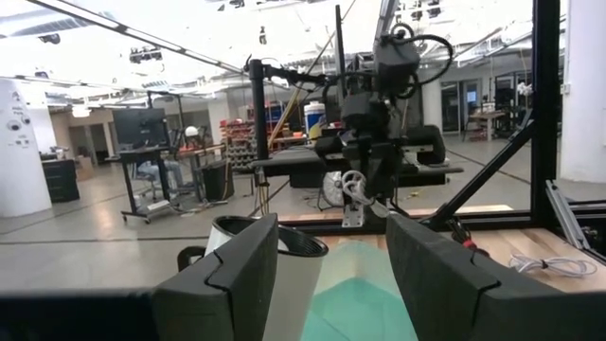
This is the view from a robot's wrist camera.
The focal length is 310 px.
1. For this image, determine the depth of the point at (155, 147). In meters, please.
3.622 meters
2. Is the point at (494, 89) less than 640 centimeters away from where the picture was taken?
Yep
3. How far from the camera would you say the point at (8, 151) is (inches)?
146.9 inches
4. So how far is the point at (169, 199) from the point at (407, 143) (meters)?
3.790 meters
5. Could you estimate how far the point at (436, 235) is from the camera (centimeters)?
8.5 centimeters
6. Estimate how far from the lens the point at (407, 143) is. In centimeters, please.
42.5 centimeters
